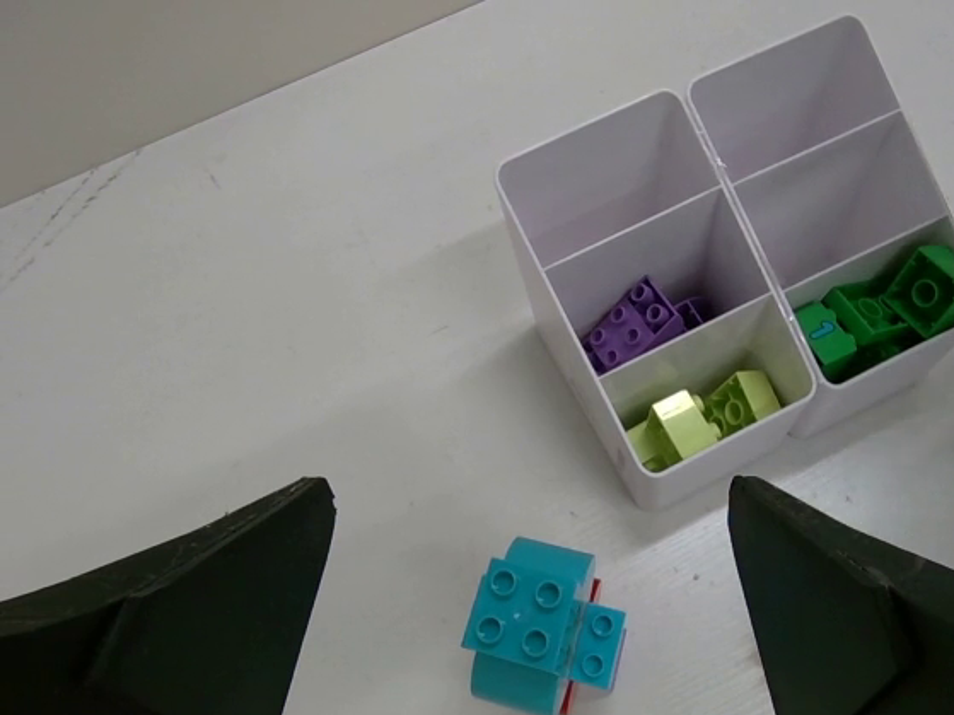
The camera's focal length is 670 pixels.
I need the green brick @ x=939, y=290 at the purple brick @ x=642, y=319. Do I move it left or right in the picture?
left
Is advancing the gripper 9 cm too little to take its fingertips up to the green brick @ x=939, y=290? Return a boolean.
true
